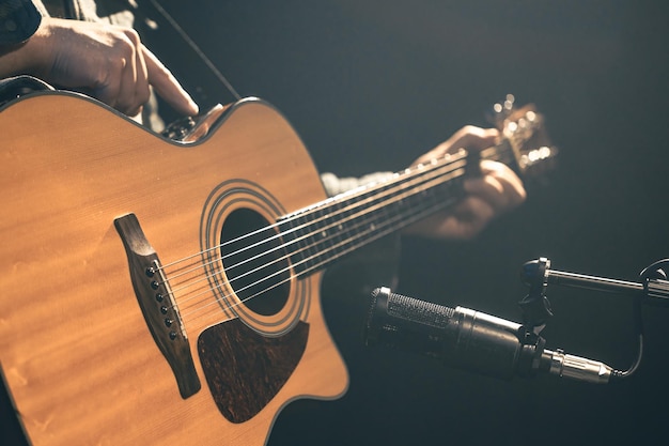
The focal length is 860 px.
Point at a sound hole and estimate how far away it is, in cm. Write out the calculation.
Pixel: (254, 262)
Edges: (237, 210), (273, 313)
Apparent span = √((273 − 237)² + (313 − 210)²) = 109 px
True span ≈ 10.3 cm
Distance = focal length × true span / apparent span = 860 × 10.3 / 109 = 81.3 cm
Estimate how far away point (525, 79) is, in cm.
124.4
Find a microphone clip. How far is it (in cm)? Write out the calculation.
Pixel: (535, 298)
Edges: (532, 342), (540, 258)
Apparent span = √((540 − 532)² + (342 − 258)²) = 84 px
True span ≈ 7.1 cm
Distance = focal length × true span / apparent span = 860 × 7.1 / 84 = 72.7 cm
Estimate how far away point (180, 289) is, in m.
0.723
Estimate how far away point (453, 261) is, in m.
1.244
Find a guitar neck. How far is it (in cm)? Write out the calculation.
Pixel: (375, 211)
Edges: (288, 249), (506, 151)
Apparent span = √((506 − 288)² + (249 − 151)²) = 239 px
True span ≈ 26.3 cm
Distance = focal length × true span / apparent span = 860 × 26.3 / 239 = 94.6 cm
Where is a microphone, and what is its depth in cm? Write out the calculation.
Pixel: (471, 340)
Edges: (369, 312), (615, 374)
Apparent span = √((615 − 369)² + (374 − 312)²) = 254 px
True span ≈ 21.3 cm
Distance = focal length × true span / apparent span = 860 × 21.3 / 254 = 72.1 cm
